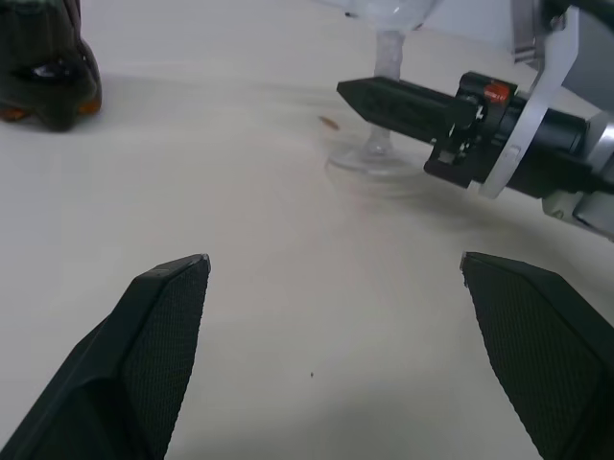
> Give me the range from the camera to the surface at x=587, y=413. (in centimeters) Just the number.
6.0
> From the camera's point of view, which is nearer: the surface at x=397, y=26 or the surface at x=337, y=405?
surface at x=337, y=405
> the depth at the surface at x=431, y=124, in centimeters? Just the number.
21.1
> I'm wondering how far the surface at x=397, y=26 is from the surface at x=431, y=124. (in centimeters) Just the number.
5.6
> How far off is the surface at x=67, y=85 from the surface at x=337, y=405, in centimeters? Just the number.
21.6
